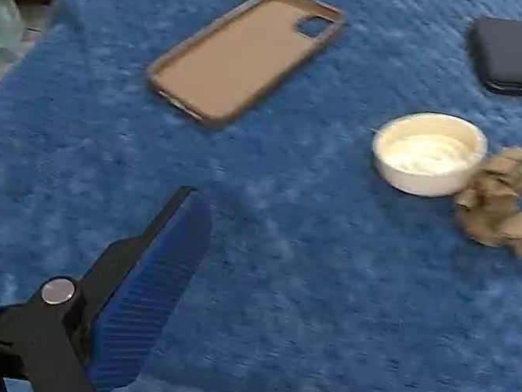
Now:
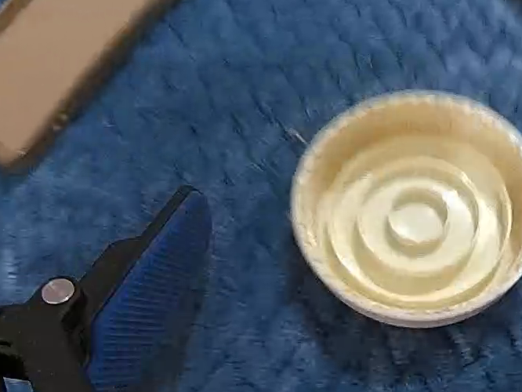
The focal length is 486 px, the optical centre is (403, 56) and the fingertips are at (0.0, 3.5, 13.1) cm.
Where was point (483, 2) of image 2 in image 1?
[466, 87]
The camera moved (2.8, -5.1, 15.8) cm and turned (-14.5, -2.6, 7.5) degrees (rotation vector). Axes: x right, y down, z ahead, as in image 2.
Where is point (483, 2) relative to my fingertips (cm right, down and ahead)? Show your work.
Match in image 1: (466, 87)
Lens distortion: small
With the camera's turn undone = (466, 87) rotated by (14.5, 2.6, -7.5) degrees = (485, -47)
Parallax in y = -47 - 2 = -49 px
Pixels from centre = -47 - 56 = -103 px
Depth = (focal length * move down - pixels from centre * move ahead) / parallax = (486 * (-5.1) - (-103) * 15.8) / (-49) = (-2478.6 - (-1627.4)) / (-49) = -851.2 / (-49) = 17.4 cm
Right of the camera = (x - centre x) * depth / focal length = (483 - 403) * 17.4 / 486 = 2.9 cm
Down from the camera = (y - centre y) * depth / focal length = (2 - 56) * 17.4 / 486 = -1.9 cm
Offset = (right, down, depth) - fingertips = (2.9, -1.9, 17.4) - (0.0, 3.5, 13.1) = (2.9, -5.4, 4.3) cm
Between the fingers? no
